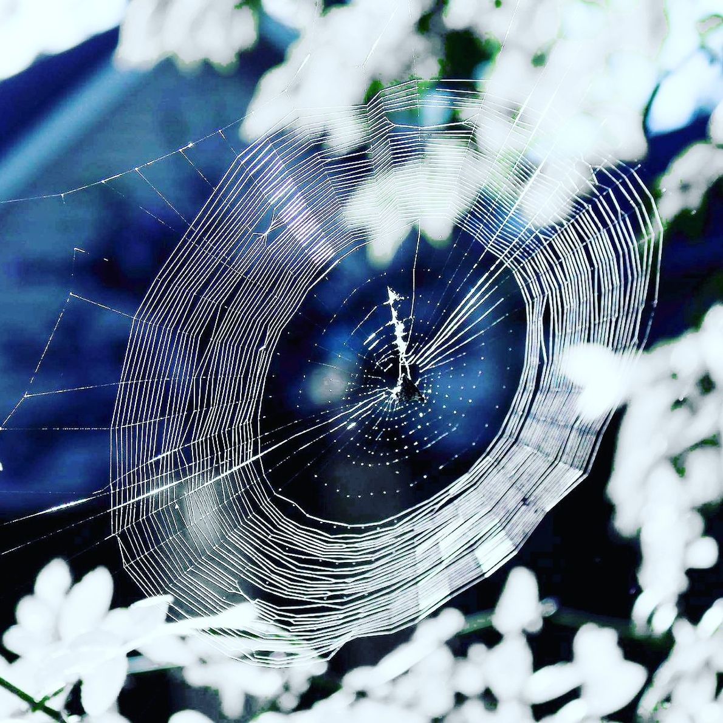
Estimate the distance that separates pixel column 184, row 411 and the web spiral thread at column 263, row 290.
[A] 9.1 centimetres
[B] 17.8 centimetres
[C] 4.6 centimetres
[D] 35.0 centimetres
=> C
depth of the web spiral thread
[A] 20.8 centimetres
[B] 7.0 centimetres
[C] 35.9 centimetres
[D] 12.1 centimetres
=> A
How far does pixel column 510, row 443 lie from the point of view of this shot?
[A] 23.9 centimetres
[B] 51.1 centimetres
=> A
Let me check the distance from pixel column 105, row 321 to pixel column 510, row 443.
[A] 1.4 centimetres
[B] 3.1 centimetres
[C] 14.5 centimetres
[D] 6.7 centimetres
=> C
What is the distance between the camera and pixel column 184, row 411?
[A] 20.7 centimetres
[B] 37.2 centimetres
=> A
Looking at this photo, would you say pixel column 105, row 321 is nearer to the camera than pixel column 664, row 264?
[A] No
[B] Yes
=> B
